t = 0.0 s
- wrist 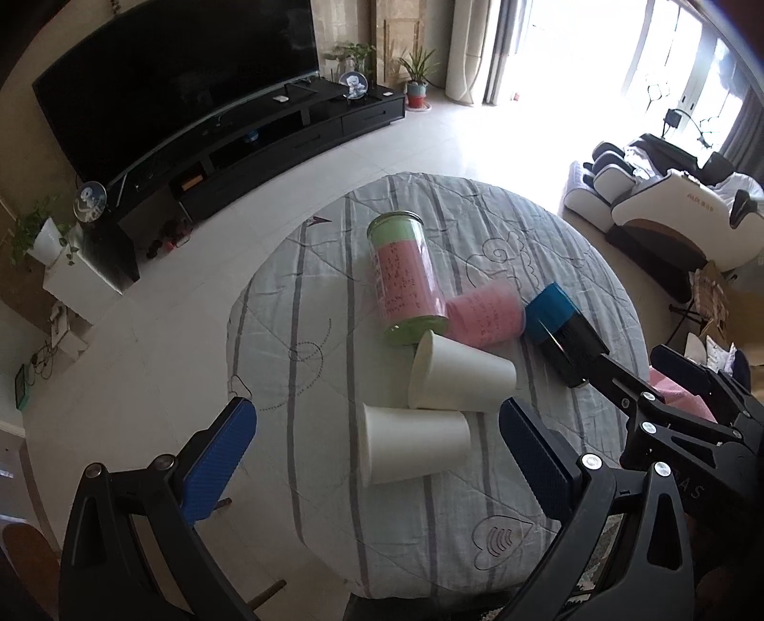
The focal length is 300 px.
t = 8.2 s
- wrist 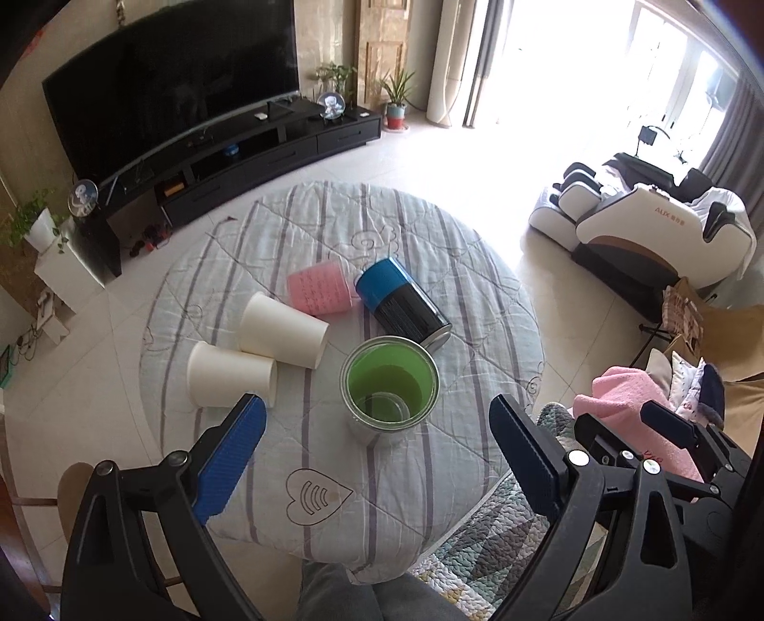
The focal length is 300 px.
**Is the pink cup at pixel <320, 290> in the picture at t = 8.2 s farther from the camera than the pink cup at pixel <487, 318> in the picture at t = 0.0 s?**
yes

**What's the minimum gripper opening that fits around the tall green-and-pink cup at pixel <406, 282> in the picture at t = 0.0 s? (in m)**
0.054 m

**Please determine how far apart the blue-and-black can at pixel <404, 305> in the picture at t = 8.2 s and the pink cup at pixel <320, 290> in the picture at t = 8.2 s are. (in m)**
0.093 m

